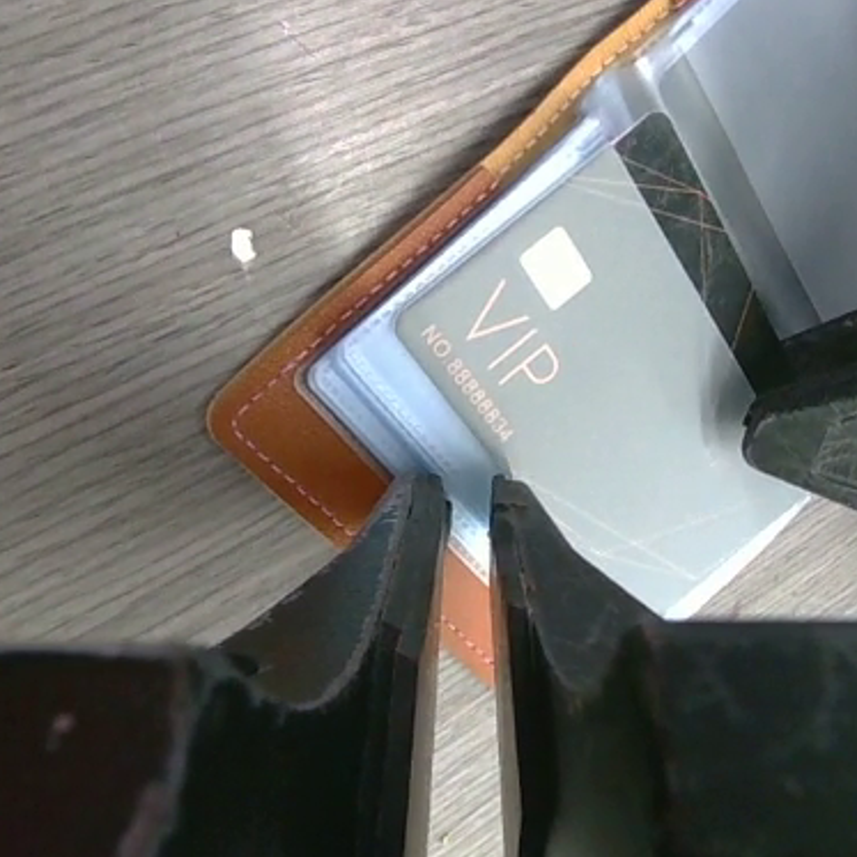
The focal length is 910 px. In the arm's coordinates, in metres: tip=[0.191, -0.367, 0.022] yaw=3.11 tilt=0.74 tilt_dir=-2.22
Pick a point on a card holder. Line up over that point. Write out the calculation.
Card holder: at (320, 458)
Going straight down, the gripper lands at: (455, 493)
Gap right in the image ~ -0.022 m
Gap up in the image ~ 0.009 m
Image right, in the arm's axes = (cos(yaw), sin(yaw)) = (cos(3.11), sin(3.11)) = (-1.000, 0.032)
Image up, in the arm's axes = (-sin(yaw), cos(yaw)) = (-0.032, -1.000)
Move = gap right * image right + gap up * image up = -0.022 * (-1.000, 0.032) + 0.009 * (-0.032, -1.000) = (0.022, -0.010) m
Target = tip + move = (0.191, -0.367) + (0.022, -0.010) = (0.213, -0.377) m
Length of the move = sqrt(0.022**2 + (-0.010)**2) = 0.024 m
Lined up to begin with (within 0.02 m)? 0.024 >= 0.02, so no
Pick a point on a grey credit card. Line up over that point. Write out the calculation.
Grey credit card: at (589, 343)
Going straight down, the gripper lands at: (455, 493)
Gap right in the image ~ 0.023 m
Gap up in the image ~ 0.024 m
Image right, in the arm's axes = (cos(yaw), sin(yaw)) = (cos(3.11), sin(3.11)) = (-1.000, 0.032)
Image up, in the arm's axes = (-sin(yaw), cos(yaw)) = (-0.032, -1.000)
Move = gap right * image right + gap up * image up = 0.023 * (-1.000, 0.032) + 0.024 * (-0.032, -1.000) = (-0.024, -0.023) m
Target = tip + move = (0.191, -0.367) + (-0.024, -0.023) = (0.167, -0.390) m
Length of the move = sqrt((-0.024)**2 + (-0.023)**2) = 0.033 m
Lined up to begin with (within 0.02 m)? 0.033 >= 0.02, so no
